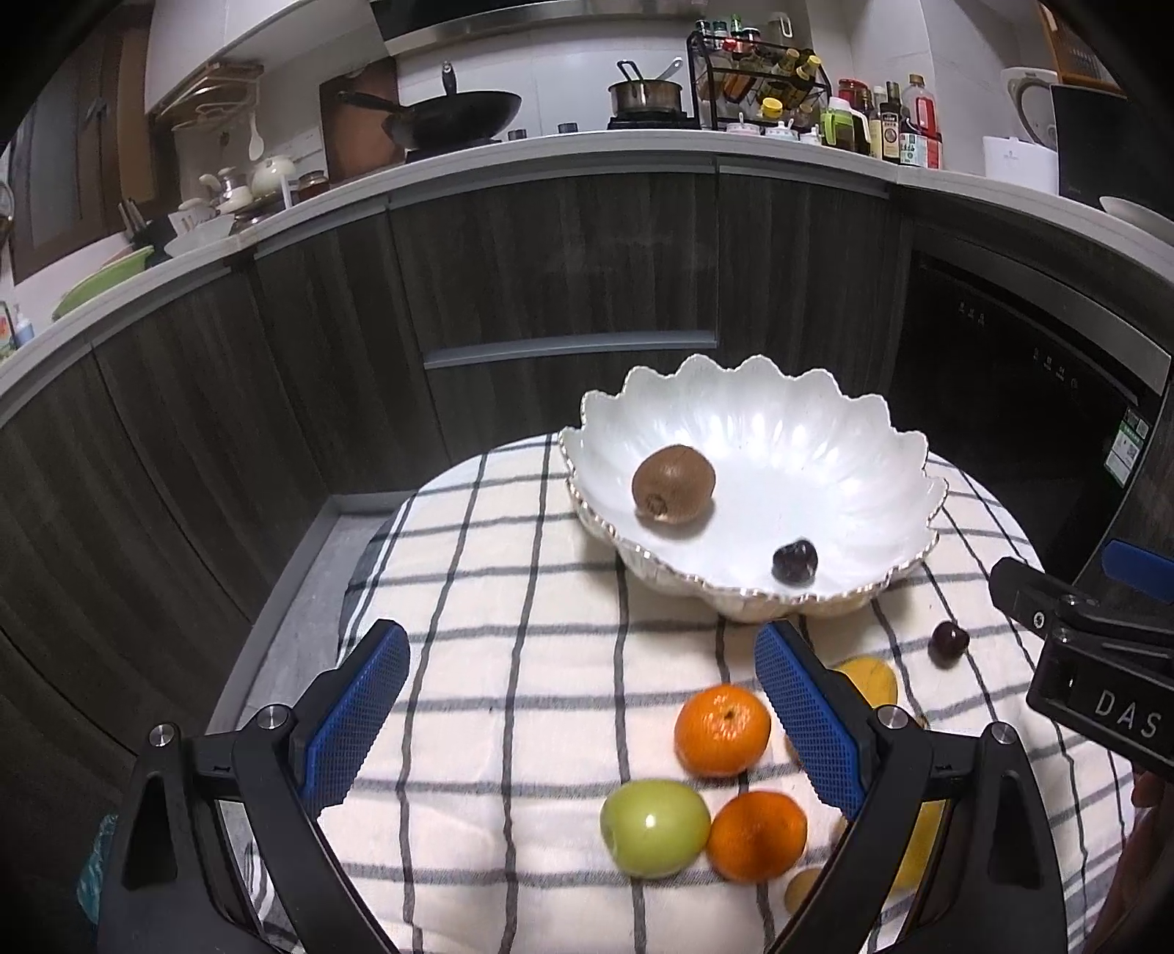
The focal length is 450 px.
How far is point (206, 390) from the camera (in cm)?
63.8
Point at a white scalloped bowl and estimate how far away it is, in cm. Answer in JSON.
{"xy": [813, 461], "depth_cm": 36.5}
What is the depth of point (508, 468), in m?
0.42
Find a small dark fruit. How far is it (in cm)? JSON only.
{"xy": [797, 561], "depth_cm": 26.3}
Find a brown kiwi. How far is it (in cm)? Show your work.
Position in the image: (674, 481)
Edge pixels: (635, 473), (711, 495)
Span in pixels = sqrt((711 - 635)^2 + (495 - 473)^2) = 79 px
Physical span ≈ 5.6 cm
Depth = focal length * physical span / span in pixels = 450 * 5.6 / 79 = 31.9 cm
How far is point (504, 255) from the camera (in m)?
0.72
